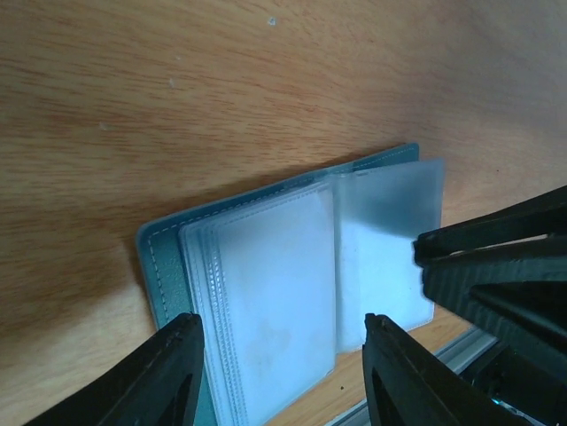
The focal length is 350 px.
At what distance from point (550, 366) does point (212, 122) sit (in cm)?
14.1

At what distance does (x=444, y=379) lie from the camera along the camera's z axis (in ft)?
0.197

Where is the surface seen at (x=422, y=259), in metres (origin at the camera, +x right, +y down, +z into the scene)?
(0.062, 0.022, 0.153)

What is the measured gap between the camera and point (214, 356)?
125 mm

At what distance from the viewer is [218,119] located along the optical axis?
11.5 cm

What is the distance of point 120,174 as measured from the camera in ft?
0.326

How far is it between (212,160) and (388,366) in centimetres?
8.1

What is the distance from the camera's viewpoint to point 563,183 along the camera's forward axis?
1.521 ft

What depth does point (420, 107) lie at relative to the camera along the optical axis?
0.637 feet

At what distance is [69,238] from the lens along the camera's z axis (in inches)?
3.72

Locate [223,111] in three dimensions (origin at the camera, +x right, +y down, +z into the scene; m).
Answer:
(-0.019, -0.033, 0.116)

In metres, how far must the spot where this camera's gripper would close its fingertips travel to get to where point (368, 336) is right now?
0.024

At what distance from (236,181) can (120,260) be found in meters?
0.047

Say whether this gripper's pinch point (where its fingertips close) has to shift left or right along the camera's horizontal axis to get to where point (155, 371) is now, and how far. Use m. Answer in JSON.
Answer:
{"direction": "left", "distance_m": 0.025}

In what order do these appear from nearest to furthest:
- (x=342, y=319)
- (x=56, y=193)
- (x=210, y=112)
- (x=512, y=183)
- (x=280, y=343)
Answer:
(x=56, y=193)
(x=210, y=112)
(x=280, y=343)
(x=342, y=319)
(x=512, y=183)

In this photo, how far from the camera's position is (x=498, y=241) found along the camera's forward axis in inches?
5.65

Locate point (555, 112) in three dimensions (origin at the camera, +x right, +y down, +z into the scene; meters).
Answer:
(0.295, -0.105, 0.368)

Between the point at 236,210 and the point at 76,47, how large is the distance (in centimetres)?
6.3

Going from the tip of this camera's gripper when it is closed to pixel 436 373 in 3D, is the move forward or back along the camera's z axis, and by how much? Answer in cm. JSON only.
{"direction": "back", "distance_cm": 3.3}

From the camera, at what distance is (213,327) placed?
0.400 feet

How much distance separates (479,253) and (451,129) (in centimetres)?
12.6

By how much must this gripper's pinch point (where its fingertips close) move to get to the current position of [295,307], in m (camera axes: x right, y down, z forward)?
(0.005, 0.006, 0.048)

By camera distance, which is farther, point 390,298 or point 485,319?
point 390,298

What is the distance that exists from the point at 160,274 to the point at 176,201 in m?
0.024

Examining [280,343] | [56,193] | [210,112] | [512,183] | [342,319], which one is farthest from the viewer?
[512,183]

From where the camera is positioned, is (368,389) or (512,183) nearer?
(368,389)

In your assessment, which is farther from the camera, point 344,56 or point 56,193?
point 344,56
